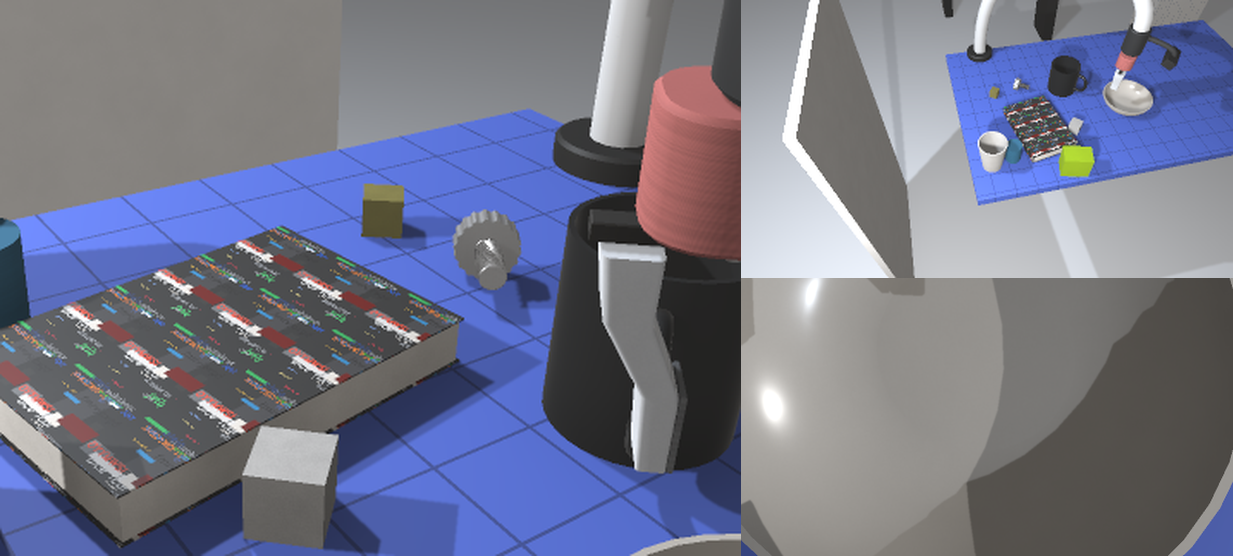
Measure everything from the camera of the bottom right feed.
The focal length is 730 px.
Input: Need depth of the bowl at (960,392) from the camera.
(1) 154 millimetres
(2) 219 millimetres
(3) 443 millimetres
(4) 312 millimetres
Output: (2) 219 millimetres
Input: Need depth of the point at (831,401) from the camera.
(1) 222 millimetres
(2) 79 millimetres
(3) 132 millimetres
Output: (1) 222 millimetres
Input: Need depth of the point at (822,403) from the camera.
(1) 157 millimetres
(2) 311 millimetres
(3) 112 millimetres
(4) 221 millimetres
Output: (4) 221 millimetres
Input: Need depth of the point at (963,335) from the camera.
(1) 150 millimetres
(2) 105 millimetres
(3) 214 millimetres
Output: (3) 214 millimetres
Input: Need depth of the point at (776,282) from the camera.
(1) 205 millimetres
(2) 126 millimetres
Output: (1) 205 millimetres
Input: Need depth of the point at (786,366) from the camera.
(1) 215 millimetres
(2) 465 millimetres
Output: (1) 215 millimetres
